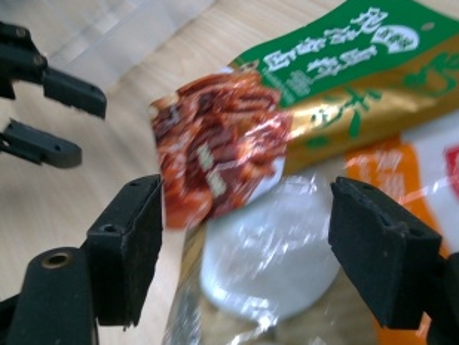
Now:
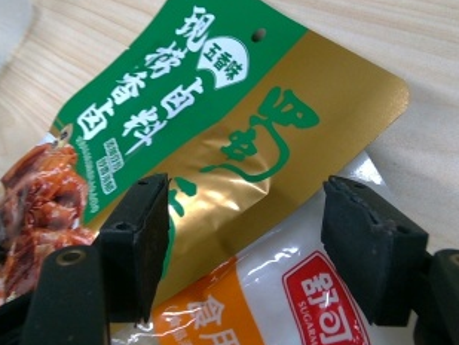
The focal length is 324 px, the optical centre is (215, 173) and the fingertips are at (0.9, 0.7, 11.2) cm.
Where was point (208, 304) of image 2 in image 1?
[390, 158]
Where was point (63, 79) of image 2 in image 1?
[243, 35]
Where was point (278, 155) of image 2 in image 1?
[446, 84]
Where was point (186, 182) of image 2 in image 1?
[373, 94]
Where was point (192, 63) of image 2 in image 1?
[366, 38]
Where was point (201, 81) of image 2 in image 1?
[375, 47]
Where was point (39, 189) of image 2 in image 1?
[226, 93]
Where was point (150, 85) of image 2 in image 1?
[329, 47]
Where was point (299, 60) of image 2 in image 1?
out of view
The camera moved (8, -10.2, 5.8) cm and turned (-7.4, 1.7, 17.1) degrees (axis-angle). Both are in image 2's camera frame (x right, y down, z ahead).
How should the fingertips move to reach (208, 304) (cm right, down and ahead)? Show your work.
In image 1: (390, 158)
Lens distortion: small
With the camera's turn undone = (390, 158) rotated by (7.4, -1.7, -17.1) degrees = (364, 66)
Shift in y = 66 - 304 = -238 px
Pixels from centre = 66 - 173 = -107 px
Depth = (focal length · move down - pixels from centre · move ahead) / shift = (324 · (-10.2) - (-107) · 5.8) / (-238) = (-3304.8 - (-620.6)) / (-238) = -2684.2 / (-238) = 11.3 cm
Right of the camera = (x - centre x) · depth / focal length = (208 - 215) · 11.3 / 324 = -0.2 cm
Down from the camera = (y - centre y) · depth / focal length = (304 - 173) · 11.3 / 324 = 4.6 cm
From the fingertips = (right, down, depth) - fingertips = (-0.2, 4.6, 11.3) - (0.9, 0.7, 11.2) = (-1.1, 3.9, 0.1) cm
Would the fingertips close on that exact spot? no
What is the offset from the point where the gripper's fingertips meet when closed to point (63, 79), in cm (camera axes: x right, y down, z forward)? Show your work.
In image 1: (243, 35)
Lens distortion: small
With the camera's turn undone = (243, 35) rotated by (7.4, -1.7, -17.1) degrees = (184, -18)
Shift in x = 184 - 63 = 121 px
Pixels from centre = 184 - 215 = -31 px
Depth = (focal length · move right - pixels from centre · move ahead) / shift = (324 · 8 - (-31) · 5.8) / 121 = (2592 - (-179.8)) / 121 = 2771.8 / 121 = 22.9 cm
Right of the camera = (x - centre x) · depth / focal length = (63 - 215) · 22.9 / 324 = -10.7 cm
Down from the camera = (y - centre y) · depth / focal length = (79 - 173) · 22.9 / 324 = -6.6 cm
From the fingertips = (right, down, depth) - fingertips = (-10.7, -6.6, 22.9) - (0.9, 0.7, 11.2) = (-11.6, -7.3, 11.7) cm
Would the fingertips close on that exact spot? no
